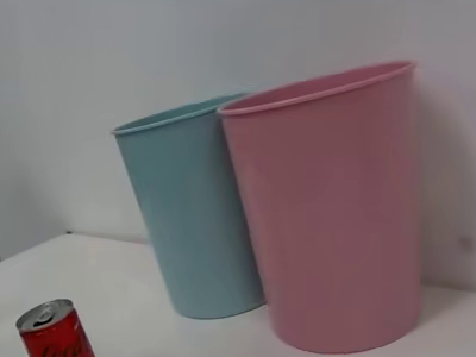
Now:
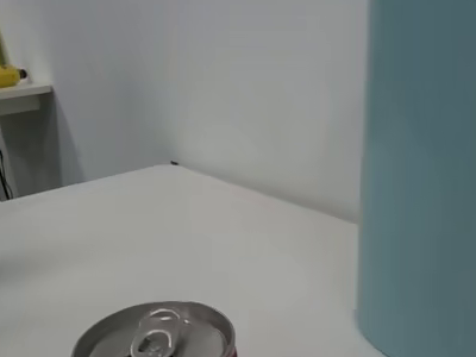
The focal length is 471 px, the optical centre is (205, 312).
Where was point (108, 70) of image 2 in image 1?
[2, 173]
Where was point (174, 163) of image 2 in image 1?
[69, 232]
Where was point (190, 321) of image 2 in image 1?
[58, 305]
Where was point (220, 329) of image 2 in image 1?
[68, 304]
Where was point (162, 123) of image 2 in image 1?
[52, 206]
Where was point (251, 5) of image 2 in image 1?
[89, 127]
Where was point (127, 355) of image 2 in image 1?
[36, 321]
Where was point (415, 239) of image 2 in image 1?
[170, 254]
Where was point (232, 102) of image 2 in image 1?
[95, 187]
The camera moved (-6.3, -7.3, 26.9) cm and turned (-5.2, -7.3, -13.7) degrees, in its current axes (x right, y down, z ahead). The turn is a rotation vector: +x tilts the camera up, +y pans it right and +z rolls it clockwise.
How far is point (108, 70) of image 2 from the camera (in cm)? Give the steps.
Match in image 1: (2, 173)
Lens distortion: small
Without the rotation = (2, 173) rotated by (5.2, 7.3, 13.7) degrees = (106, 95)
Disparity in y = 95 − 70 = 25 px
Pixels from centre = 95 − 312 = -217 px
Depth = (focal length × move down − pixels from centre × move ahead) ÷ disparity = (471 × (-7.3) − (-217) × 26.9) ÷ 25 = (-3438.3 − (-5837.3)) ÷ 25 = 2399 ÷ 25 = 96.0 cm
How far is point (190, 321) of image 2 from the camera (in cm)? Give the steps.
Match in image 1: (58, 305)
Lens distortion: small
Without the rotation = (58, 305) rotated by (5.2, 7.3, 13.7) degrees = (131, 236)
Disparity in y = 236 − 321 = -85 px
Pixels from centre = 236 − 312 = -76 px
Depth = (focal length × move down − pixels from centre × move ahead) ÷ disparity = (471 × (-7.3) − (-76) × 26.9) ÷ (-85) = (-3438.3 − (-2044.4)) ÷ (-85) = -1393.9 ÷ (-85) = 16.4 cm
